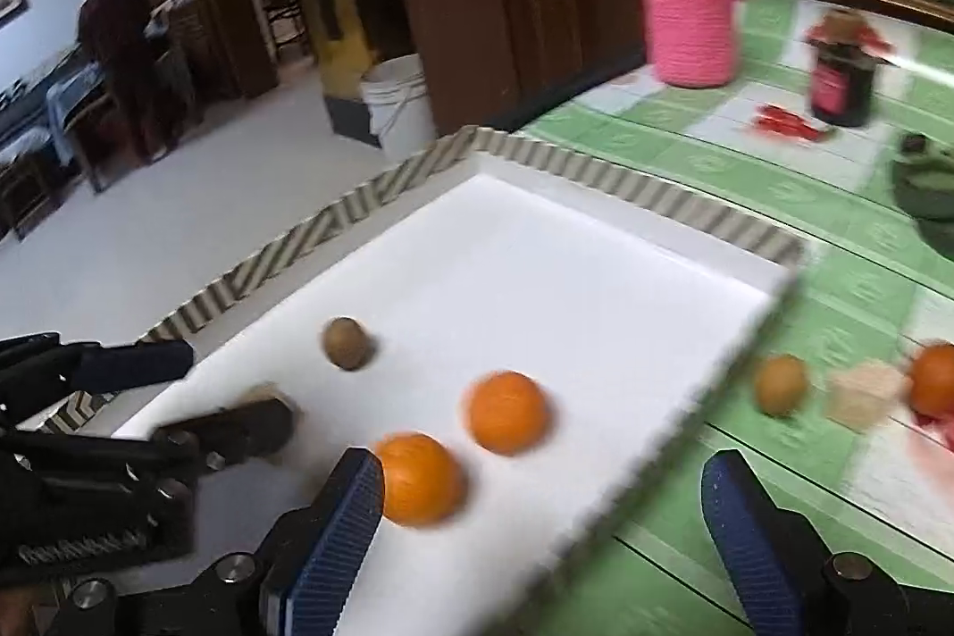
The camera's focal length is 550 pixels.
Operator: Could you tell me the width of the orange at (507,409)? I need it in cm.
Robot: 3.0
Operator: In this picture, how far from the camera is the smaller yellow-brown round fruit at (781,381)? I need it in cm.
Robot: 19.1
